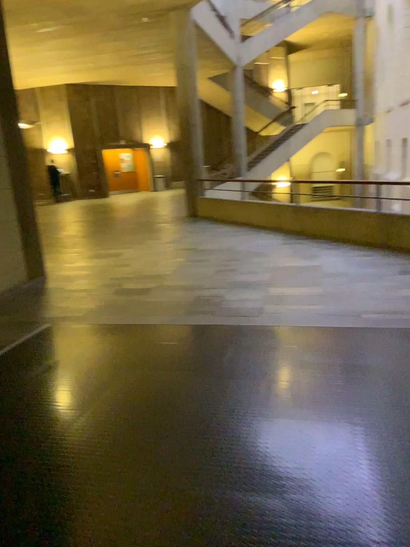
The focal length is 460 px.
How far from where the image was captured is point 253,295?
4.88m

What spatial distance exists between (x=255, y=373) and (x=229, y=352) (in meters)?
0.47

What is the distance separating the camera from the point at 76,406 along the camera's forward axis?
2.70 m

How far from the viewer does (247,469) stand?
6.69 feet

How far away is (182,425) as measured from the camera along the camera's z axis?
243 cm

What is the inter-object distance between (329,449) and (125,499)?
3.10ft

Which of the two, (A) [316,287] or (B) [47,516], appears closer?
(B) [47,516]

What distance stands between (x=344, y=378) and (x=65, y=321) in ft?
9.02

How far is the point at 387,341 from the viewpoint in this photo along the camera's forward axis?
11.4ft

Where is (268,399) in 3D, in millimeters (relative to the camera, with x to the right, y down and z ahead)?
(368, 728, 2655)

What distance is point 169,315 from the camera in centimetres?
450

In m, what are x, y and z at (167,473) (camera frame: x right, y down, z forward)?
(-0.17, 0.89, 2.05)

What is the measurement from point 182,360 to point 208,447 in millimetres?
1153

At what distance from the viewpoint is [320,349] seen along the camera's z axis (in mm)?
3372

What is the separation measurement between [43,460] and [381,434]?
163 cm

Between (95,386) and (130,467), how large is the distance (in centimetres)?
93

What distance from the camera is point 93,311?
4.73 metres

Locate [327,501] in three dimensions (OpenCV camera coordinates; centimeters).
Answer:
(48, 89, 181)

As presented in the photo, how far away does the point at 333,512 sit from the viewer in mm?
1751
